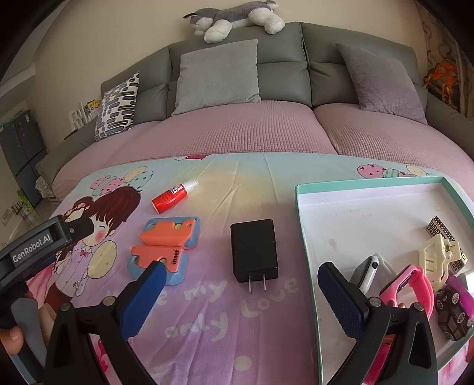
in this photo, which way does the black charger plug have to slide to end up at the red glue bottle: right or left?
left
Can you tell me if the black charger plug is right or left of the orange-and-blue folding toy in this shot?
right
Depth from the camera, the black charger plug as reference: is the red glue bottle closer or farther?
farther
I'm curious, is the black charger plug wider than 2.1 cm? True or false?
true
